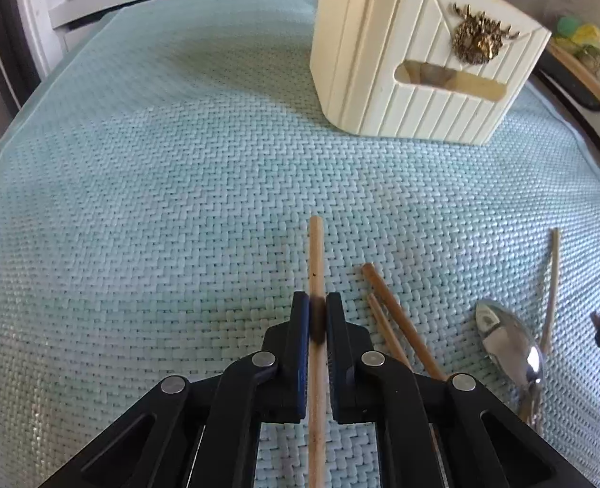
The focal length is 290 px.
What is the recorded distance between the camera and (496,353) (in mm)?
127

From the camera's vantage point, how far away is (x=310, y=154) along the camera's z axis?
0.189m

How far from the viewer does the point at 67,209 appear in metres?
0.152

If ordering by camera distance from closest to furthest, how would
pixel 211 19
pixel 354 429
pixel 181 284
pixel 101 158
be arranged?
pixel 354 429 → pixel 181 284 → pixel 101 158 → pixel 211 19

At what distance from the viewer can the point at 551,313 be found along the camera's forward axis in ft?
0.452

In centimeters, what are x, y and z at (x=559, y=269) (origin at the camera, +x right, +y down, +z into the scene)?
(20.1, 2.4, 16.2)

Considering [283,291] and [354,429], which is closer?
[354,429]

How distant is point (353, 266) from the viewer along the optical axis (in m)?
0.152

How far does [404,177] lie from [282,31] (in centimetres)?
25.6

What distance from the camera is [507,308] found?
0.143m

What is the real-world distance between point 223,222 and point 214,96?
0.125 m

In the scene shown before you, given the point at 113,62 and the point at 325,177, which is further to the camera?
the point at 113,62

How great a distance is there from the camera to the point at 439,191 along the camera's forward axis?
18.2 centimetres

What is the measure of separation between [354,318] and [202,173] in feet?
0.409

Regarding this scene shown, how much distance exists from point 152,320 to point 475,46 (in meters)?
0.240

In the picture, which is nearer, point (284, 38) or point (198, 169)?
point (198, 169)

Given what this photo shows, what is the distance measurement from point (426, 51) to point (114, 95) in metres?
0.265

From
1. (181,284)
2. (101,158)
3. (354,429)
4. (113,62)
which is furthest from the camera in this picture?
(113,62)

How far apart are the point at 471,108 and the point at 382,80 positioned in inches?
3.13

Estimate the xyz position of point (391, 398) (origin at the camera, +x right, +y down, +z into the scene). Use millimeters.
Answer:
(22, 39, 64)

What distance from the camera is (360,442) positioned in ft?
0.358

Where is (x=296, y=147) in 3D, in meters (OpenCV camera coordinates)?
(-0.002, -0.065, 0.191)

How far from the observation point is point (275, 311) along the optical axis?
138 millimetres
